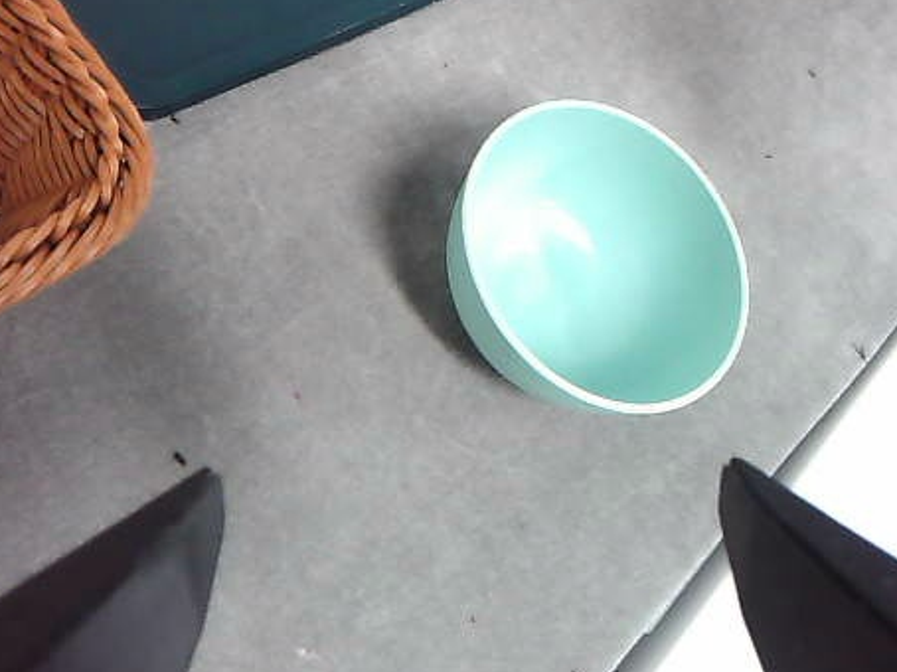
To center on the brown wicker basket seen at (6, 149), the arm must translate left.
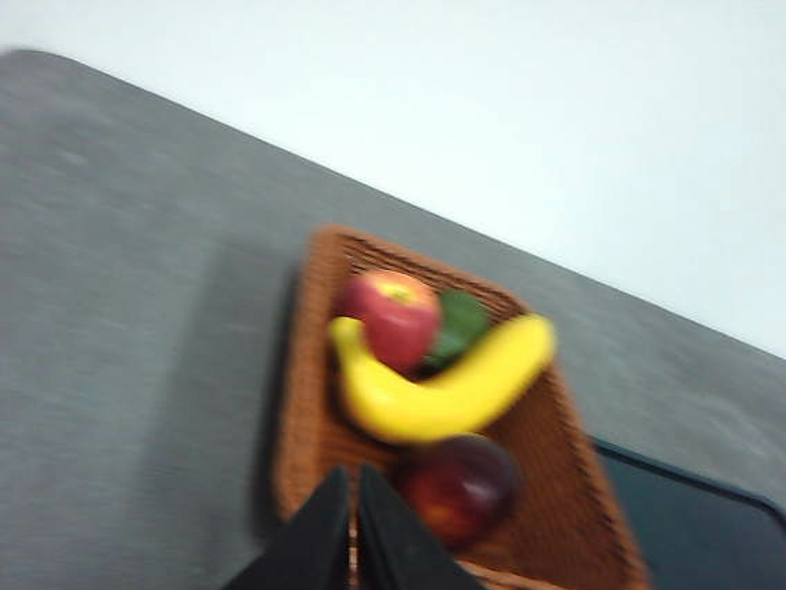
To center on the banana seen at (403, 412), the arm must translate right.
